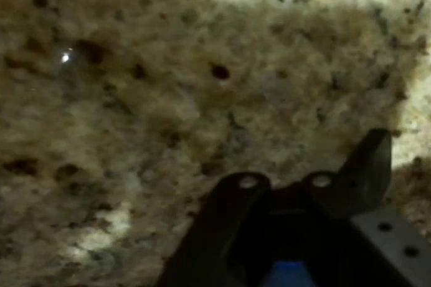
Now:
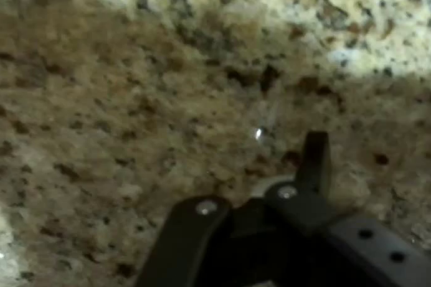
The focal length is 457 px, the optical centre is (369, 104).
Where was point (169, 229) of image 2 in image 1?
on the gripper
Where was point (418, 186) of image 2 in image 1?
[264, 113]
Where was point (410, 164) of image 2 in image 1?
[258, 83]
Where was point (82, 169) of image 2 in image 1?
out of view
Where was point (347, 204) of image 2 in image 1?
[166, 127]
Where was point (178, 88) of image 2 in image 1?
out of view
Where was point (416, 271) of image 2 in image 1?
on the gripper
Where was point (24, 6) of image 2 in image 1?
out of view
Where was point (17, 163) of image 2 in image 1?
out of view
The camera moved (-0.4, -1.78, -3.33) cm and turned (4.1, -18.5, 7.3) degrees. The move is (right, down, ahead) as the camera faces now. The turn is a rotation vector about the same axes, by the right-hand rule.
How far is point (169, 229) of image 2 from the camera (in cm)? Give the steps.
Same point in image 1: it moves with the camera, so can't triangulate
Depth ≈ 10.1 cm
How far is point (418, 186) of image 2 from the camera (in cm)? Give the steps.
Same point in image 1: (264, 113)
Lens distortion: small
Without the rotation = (264, 113) rotated by (-4.1, 18.5, -7.3) degrees = (417, 149)
Disparity in y = 149 - 186 = -37 px
Pixels from centre = 149 - 104 = 45 px
Depth = (focal length * move down - pixels from centre * move ahead) / disparity = (457 * (-1.78) - 45 * (-3.33)) / (-37) = (-813.46 - (-149.85)) / (-37) = -663.61 / (-37) = 17.9 cm
